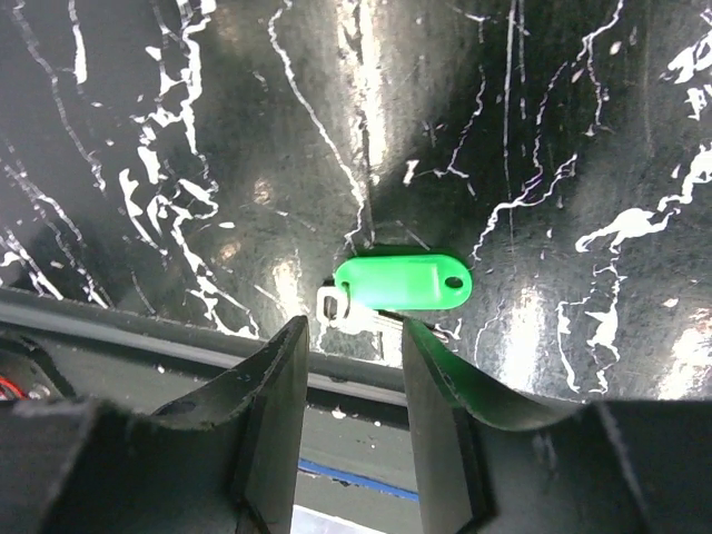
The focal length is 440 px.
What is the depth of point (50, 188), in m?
0.19
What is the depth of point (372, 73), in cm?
11.7
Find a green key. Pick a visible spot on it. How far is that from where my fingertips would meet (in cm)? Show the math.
Where the fingertips would meet: pixel (355, 328), depth ~ 14.9 cm
Green key: pixel (428, 280), depth ~ 14.8 cm
Ahead = object depth - fingertip depth = 14.8 - 14.9 = -0.1 cm
Right of the fingertips ~ 2.5 cm
Down from the fingertips ~ -1.6 cm
Distance = sqrt(ahead**2 + right**2 + down**2) = sqrt((-0.1)**2 + 2.5**2 + (-1.6)**2) = 3.0 cm
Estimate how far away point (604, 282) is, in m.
0.13
